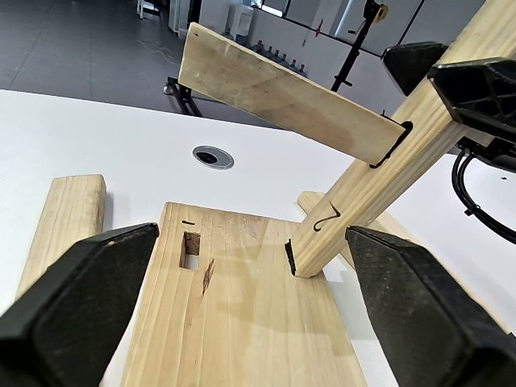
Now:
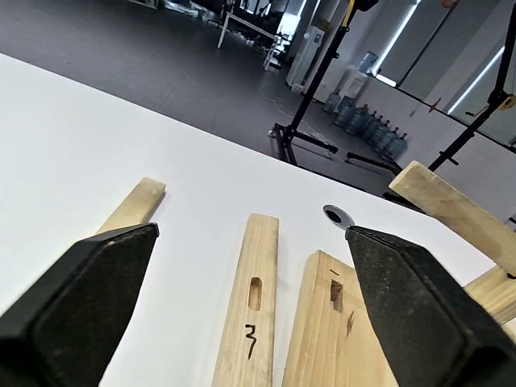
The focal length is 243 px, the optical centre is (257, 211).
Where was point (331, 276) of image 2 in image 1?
[184, 229]
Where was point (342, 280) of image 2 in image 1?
[199, 228]
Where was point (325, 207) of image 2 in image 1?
[196, 149]
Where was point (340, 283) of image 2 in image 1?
[197, 233]
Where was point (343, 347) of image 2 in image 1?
[195, 310]
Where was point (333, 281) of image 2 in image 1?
[187, 234]
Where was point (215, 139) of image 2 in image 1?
[19, 96]
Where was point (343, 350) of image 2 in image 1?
[195, 313]
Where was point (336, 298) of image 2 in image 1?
[190, 252]
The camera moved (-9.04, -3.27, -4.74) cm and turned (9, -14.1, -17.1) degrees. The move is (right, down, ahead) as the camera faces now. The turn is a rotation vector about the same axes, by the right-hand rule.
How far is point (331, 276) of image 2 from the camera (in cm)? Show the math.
In image 1: (184, 229)
Lens distortion: small
With the camera's turn undone = (184, 229) rotated by (-9, 14.1, 17.1) degrees = (237, 253)
Disparity in x = 237 - 331 = -94 px
Pixels from centre = 237 - 257 = -20 px
Depth = (focal length × move right - pixels from centre × move ahead) / disparity = (243 × (-9.04) - (-20) × (-4.74)) / (-94) = (-2196.72 - 94.8) / (-94) = -2291.52 / (-94) = 24.4 cm
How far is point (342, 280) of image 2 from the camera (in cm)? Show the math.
In image 1: (199, 228)
Lens distortion: small
With the camera's turn undone = (199, 228) rotated by (-9, 14.1, 17.1) degrees = (251, 257)
Disparity in x = 251 - 342 = -91 px
Pixels from centre = 251 - 257 = -6 px
Depth = (focal length × move right - pixels from centre × move ahead) / disparity = (243 × (-9.04) - (-6) × (-4.74)) / (-91) = (-2196.72 - 28.44) / (-91) = -2225.16 / (-91) = 24.5 cm
